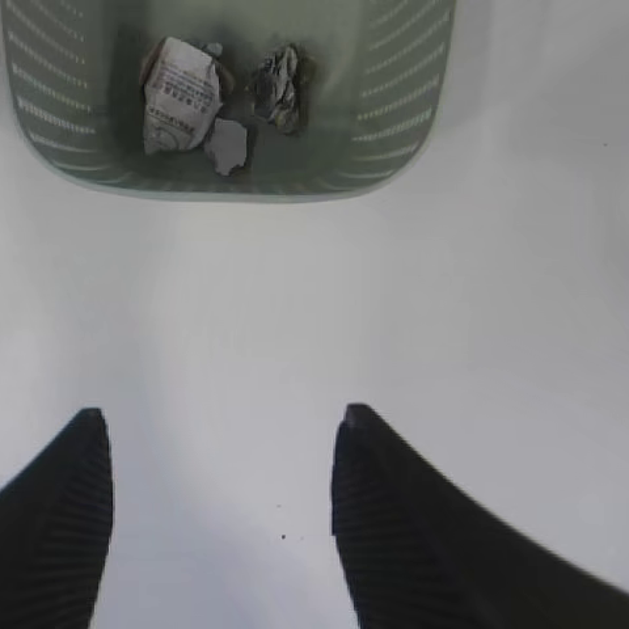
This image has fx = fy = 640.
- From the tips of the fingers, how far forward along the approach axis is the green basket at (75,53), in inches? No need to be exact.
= 8
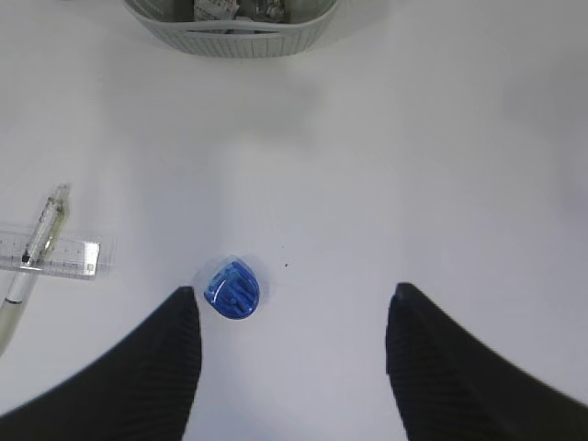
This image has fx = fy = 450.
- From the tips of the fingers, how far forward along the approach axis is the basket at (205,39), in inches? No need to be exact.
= 8
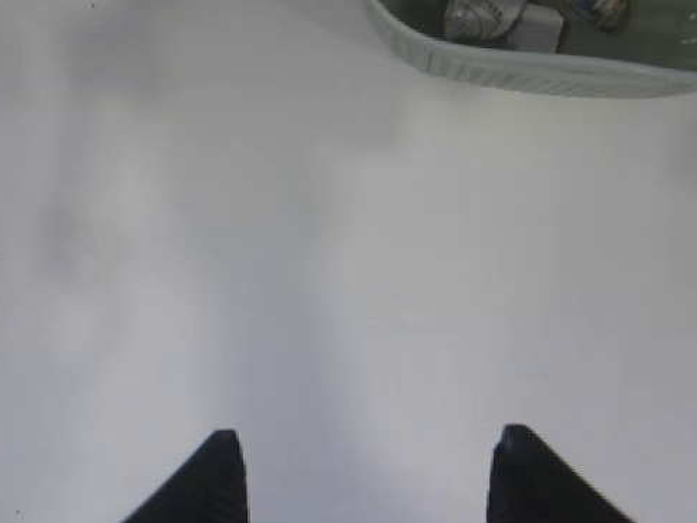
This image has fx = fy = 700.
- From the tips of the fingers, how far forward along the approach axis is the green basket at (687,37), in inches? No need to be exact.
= 8
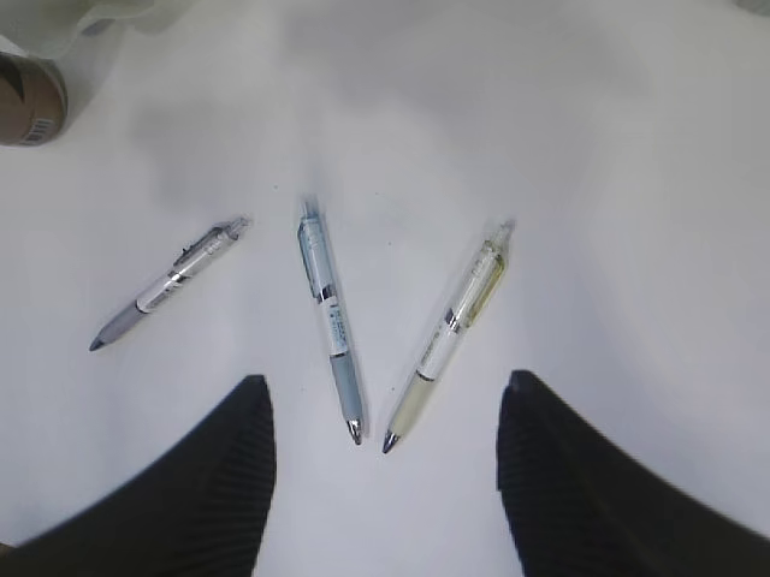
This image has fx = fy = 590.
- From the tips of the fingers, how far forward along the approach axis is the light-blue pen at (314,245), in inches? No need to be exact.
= 9
